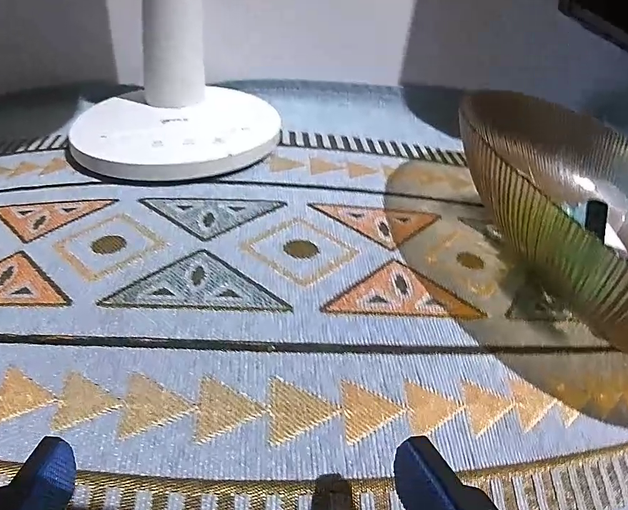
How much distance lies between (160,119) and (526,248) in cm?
25.6

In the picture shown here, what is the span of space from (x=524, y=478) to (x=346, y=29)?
378 millimetres

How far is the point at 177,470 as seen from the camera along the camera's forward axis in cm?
12.7

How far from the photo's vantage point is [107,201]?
24.1cm

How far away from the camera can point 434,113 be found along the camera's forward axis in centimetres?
41.9

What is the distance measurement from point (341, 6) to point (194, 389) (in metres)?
0.356

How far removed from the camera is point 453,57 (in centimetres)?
40.1

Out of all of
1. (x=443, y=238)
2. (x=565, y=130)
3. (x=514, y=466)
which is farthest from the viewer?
(x=565, y=130)

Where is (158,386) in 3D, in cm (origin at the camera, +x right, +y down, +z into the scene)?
(-5.7, 4.9, 15.1)

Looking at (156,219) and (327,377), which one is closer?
(327,377)

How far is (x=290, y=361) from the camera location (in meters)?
0.171

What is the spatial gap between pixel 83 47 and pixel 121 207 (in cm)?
22.7

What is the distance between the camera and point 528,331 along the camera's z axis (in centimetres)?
21.0

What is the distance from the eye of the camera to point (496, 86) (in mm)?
421

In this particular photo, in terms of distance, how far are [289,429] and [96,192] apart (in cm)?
19.0

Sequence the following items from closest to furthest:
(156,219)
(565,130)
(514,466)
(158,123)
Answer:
(514,466), (156,219), (158,123), (565,130)

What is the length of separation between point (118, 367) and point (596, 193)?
1.285 ft

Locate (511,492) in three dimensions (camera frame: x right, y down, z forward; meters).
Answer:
(0.080, 0.085, 0.138)

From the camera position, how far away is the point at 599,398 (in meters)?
0.182

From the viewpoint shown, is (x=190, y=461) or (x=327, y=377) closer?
(x=190, y=461)

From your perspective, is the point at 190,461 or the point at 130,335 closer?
the point at 190,461

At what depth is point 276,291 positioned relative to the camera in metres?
0.201

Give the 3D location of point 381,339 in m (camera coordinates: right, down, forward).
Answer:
(0.030, 0.036, 0.188)
